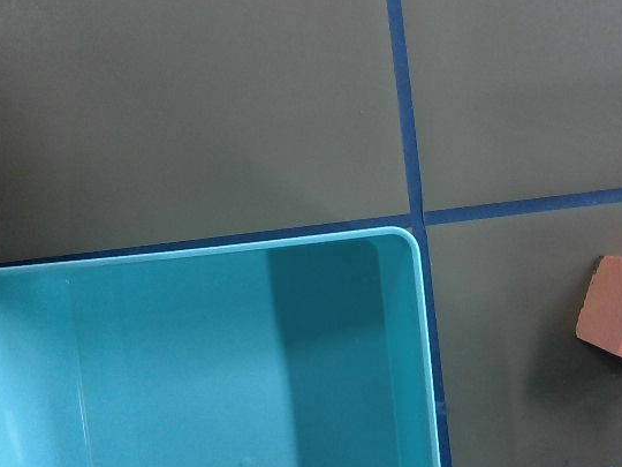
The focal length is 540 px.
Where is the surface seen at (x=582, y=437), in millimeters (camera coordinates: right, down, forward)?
(199, 150, 385)

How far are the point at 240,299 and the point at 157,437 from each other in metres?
0.117

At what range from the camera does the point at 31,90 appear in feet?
1.249

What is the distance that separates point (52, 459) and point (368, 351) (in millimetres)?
229

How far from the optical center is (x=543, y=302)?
382 mm

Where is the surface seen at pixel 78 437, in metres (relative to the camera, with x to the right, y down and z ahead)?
(-0.165, 0.145, 0.383)

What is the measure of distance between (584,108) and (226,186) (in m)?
0.259

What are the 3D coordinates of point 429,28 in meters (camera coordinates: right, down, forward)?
(0.083, -0.144, 0.375)

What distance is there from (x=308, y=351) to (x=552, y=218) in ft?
0.652

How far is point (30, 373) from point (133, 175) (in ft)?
0.479

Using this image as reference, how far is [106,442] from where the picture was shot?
388 millimetres

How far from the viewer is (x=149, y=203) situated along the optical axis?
0.382m

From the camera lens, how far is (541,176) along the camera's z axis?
378 mm

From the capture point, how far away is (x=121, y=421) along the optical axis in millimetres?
387

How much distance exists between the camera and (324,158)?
0.380 meters

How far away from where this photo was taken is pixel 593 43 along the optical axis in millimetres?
374

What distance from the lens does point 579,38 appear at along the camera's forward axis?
37.4cm

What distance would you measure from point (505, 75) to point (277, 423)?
29.7cm
